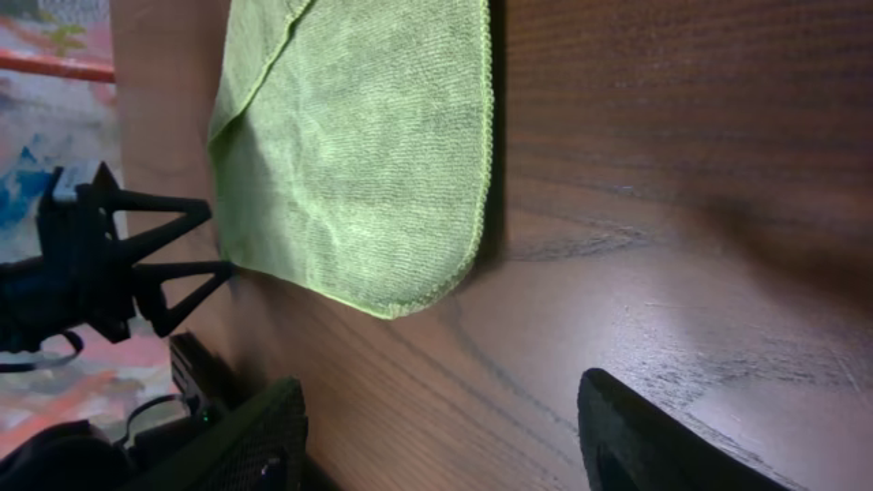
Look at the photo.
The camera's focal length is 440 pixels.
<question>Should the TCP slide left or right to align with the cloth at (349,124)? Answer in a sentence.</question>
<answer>The lateral correction needed for the cloth is to the left.</answer>
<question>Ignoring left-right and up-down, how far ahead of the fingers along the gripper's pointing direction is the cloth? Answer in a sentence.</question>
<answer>The forward distance from the fingertips along the gripper's axis to the cloth is 17.1 cm.</answer>
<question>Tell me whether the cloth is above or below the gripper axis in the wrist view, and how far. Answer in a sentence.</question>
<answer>The TCP, moving up or down in the tool frame to center on the cloth, needs to go 3.0 cm up.</answer>
